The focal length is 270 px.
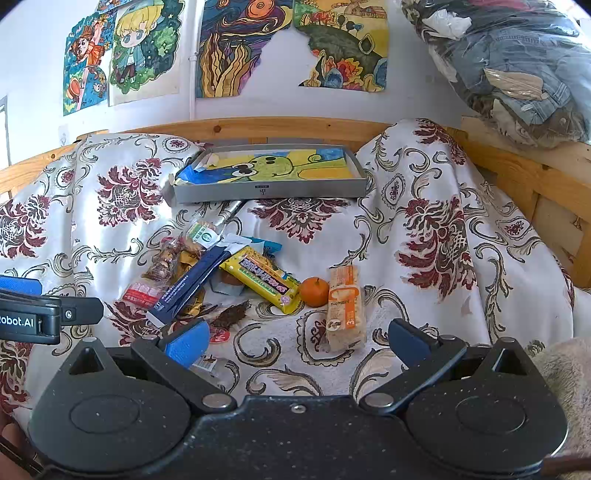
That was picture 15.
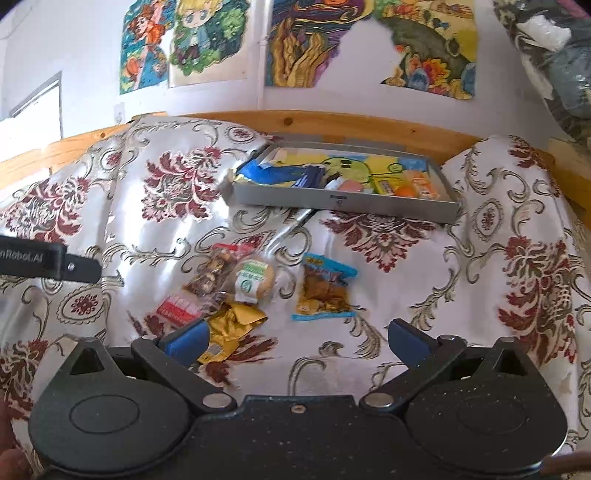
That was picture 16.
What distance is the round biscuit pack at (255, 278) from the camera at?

About 29 cm.

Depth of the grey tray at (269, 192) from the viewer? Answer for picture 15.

That's 46 cm.

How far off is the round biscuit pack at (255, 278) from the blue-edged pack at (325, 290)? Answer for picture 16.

It's about 8 cm.

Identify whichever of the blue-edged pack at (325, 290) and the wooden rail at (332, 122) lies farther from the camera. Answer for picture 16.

It's the wooden rail.

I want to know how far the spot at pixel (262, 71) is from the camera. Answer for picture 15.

The depth is 62 cm.

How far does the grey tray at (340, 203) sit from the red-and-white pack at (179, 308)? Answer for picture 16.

My estimate is 26 cm.

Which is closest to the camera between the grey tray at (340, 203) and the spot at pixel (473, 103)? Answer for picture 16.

The nearer one is the grey tray at (340, 203).

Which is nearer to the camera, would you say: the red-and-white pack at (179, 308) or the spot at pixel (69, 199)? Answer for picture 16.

The red-and-white pack at (179, 308).

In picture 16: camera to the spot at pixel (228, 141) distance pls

That's 50 cm.

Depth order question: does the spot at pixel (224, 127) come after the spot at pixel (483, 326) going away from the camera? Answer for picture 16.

yes

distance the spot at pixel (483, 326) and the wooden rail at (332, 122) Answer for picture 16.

The distance is about 51 cm.

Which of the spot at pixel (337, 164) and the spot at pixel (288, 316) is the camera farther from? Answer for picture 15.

The farther one is the spot at pixel (337, 164).

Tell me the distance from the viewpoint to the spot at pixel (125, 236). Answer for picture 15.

About 40 cm.

